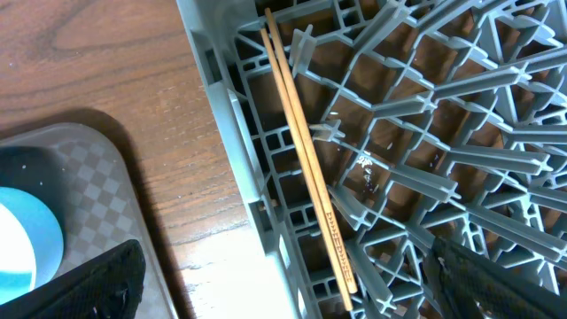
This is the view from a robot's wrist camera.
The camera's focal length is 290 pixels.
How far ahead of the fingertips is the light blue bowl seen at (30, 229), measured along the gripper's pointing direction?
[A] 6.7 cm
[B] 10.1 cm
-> [B]
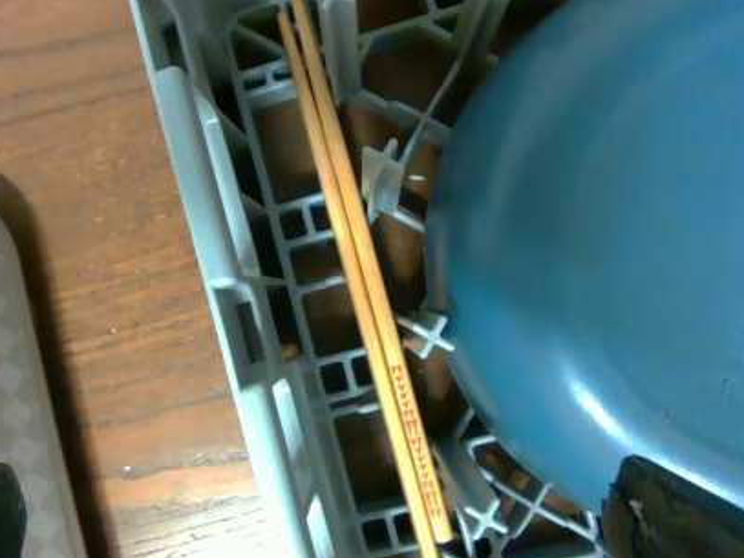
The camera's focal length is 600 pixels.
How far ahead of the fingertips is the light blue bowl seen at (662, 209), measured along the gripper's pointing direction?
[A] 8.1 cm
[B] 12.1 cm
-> [A]
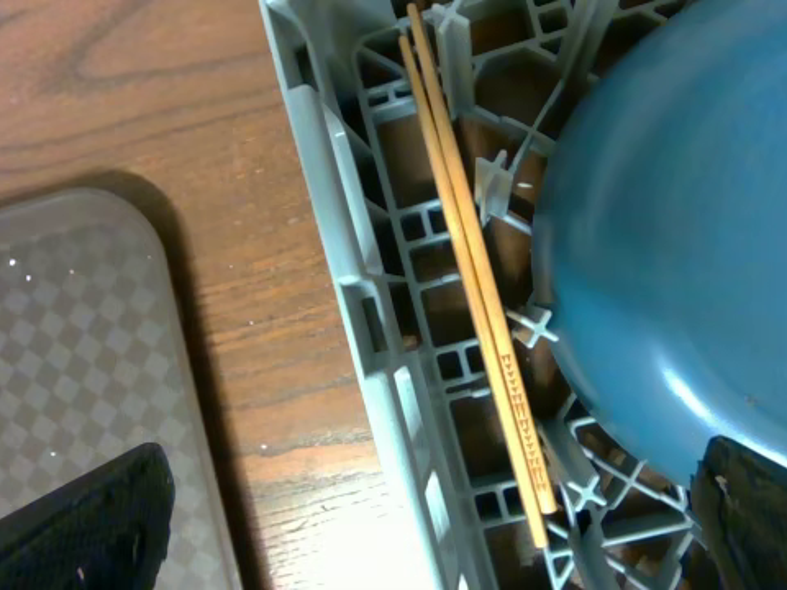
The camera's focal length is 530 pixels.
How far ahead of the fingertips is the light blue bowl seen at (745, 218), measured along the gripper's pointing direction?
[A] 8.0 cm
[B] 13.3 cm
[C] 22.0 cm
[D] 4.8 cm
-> [A]
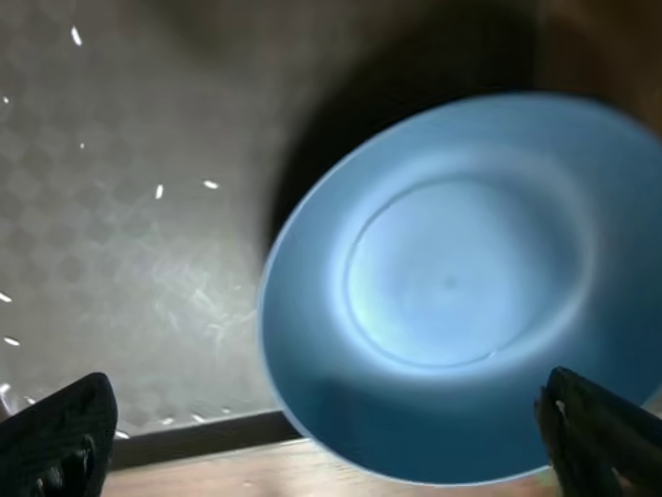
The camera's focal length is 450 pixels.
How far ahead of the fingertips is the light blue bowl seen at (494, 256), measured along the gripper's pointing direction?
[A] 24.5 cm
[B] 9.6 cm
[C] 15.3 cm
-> [C]
